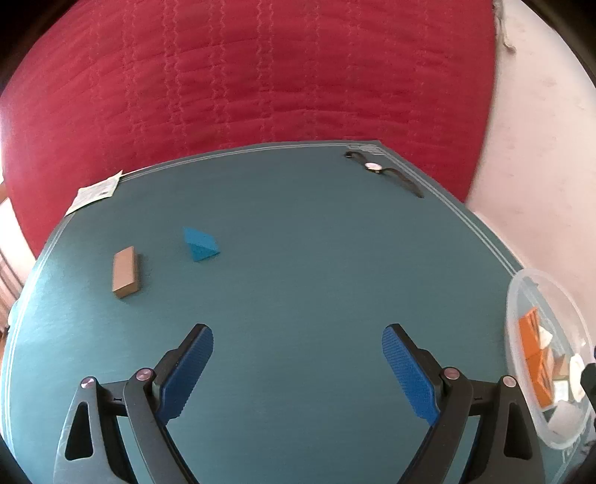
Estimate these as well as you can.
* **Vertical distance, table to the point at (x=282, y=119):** 5.4 cm
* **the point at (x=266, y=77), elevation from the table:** 15.7 cm
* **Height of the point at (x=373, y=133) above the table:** 2.4 cm
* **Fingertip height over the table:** 4.0 cm
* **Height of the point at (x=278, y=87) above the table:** 13.3 cm
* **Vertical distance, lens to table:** 15.9 cm
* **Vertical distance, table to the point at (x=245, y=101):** 10.5 cm
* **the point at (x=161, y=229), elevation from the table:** 0.0 cm
